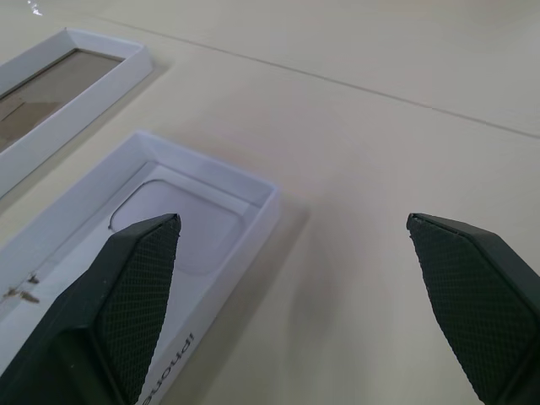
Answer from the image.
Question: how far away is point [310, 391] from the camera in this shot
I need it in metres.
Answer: 0.129 m

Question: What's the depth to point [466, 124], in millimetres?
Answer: 210 mm

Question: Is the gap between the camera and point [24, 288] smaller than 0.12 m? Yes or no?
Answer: no

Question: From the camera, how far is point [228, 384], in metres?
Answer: 0.133 m

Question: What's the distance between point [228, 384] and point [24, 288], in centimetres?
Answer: 11.9 cm

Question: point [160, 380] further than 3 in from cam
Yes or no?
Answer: yes

